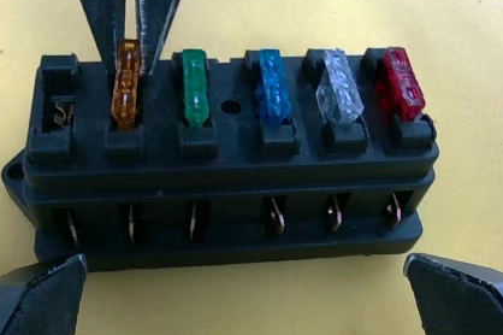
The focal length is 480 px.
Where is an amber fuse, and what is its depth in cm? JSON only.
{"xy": [124, 98], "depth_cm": 9.8}
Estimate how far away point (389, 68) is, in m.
0.110
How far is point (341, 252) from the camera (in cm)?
11.8
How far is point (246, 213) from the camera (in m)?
0.110
